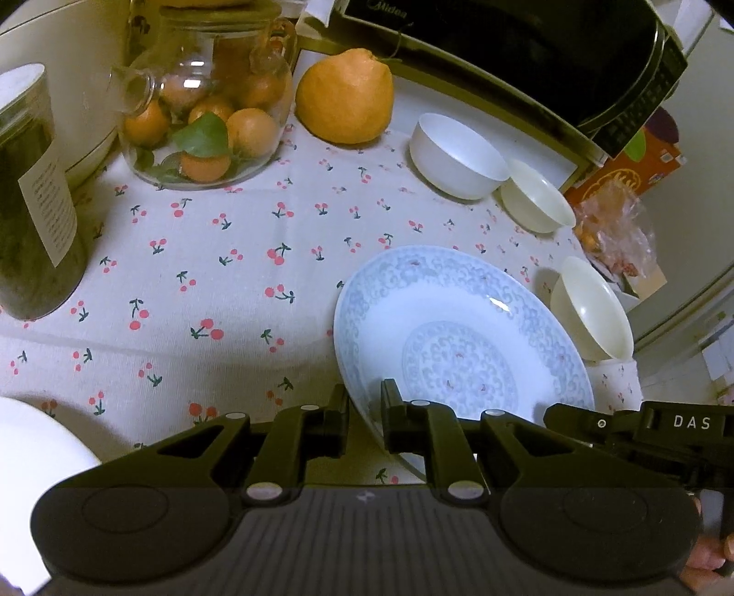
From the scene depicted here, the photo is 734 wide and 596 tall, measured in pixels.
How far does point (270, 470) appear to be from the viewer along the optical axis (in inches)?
2.60

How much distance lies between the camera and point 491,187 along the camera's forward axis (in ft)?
0.99

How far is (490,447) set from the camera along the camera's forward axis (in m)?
0.08

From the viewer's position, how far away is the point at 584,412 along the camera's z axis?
0.17 metres

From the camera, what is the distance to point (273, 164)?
0.809ft

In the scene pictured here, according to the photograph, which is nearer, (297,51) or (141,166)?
(141,166)

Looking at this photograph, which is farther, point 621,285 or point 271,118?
point 621,285

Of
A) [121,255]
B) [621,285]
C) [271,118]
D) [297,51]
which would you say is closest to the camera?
[121,255]

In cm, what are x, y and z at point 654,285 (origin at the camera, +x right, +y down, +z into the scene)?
(71.6, -6.4, 61.3)

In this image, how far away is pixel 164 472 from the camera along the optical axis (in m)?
0.06

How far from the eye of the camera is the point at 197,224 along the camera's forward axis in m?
0.19

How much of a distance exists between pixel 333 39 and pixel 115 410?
0.40 meters

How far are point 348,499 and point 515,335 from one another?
0.699 ft

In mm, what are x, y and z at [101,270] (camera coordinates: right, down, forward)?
(-152, -24, 154)

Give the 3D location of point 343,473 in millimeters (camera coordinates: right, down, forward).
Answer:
(-10, 79, 153)

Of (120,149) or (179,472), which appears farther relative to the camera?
(120,149)

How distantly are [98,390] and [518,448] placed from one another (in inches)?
6.86

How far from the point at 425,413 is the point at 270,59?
253mm

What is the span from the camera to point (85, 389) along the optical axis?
0.12 m

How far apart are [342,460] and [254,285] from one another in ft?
0.35

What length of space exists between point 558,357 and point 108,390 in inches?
11.08

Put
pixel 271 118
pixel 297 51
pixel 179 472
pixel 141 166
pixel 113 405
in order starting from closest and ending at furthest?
pixel 179 472 < pixel 113 405 < pixel 141 166 < pixel 271 118 < pixel 297 51

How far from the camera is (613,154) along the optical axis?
0.38 m
